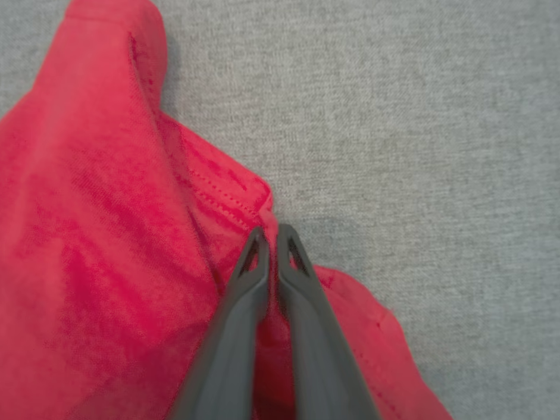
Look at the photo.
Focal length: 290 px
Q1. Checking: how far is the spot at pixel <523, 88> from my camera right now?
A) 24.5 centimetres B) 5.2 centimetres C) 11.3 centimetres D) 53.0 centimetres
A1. C)

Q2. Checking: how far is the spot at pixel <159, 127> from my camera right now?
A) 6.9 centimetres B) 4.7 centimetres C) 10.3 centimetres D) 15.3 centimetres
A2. C)

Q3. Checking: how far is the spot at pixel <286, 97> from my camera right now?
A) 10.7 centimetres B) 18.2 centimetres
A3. A)

